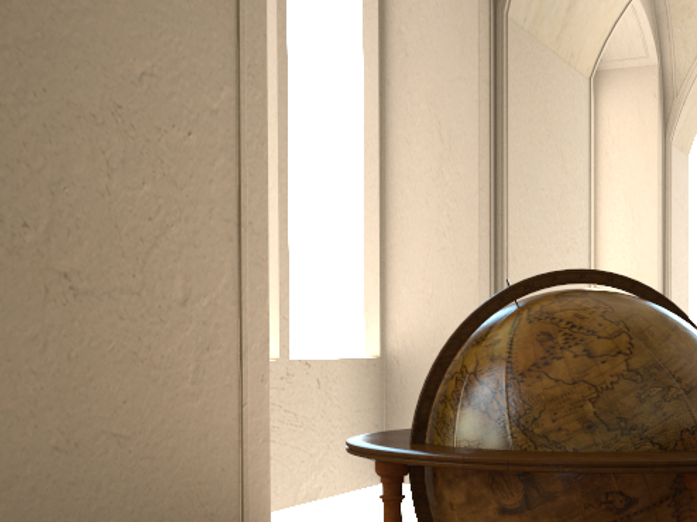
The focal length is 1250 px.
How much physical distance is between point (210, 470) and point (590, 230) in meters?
8.42

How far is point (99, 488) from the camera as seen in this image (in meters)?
5.66

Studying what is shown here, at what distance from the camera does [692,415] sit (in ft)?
9.87

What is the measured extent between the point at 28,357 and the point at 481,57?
6.72m

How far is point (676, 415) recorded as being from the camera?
2.99 m

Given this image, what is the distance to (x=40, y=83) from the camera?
214 inches

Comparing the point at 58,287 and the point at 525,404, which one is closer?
the point at 525,404

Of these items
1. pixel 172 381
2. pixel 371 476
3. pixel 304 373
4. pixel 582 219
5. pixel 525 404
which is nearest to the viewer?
pixel 525 404

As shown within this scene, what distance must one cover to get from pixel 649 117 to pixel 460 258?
826cm

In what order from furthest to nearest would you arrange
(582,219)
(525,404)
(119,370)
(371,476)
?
(582,219), (371,476), (119,370), (525,404)

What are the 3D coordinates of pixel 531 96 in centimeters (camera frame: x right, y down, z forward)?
(173, -155, 1213)

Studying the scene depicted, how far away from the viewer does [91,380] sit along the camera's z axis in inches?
222

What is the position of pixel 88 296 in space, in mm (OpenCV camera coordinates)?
(-1179, 164, 5657)

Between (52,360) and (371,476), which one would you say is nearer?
(52,360)

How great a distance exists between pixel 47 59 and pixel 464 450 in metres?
3.24

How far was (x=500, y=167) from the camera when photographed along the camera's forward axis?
1133 centimetres

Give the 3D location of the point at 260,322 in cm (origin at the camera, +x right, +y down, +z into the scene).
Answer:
(-52, 36, 730)

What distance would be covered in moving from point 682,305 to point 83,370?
15.1 m

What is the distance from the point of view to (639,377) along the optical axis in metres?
3.01

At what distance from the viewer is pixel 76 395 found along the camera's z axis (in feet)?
18.2

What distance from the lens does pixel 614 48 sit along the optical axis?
60.0 feet

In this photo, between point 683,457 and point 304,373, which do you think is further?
point 304,373

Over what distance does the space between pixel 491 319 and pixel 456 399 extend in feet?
0.90
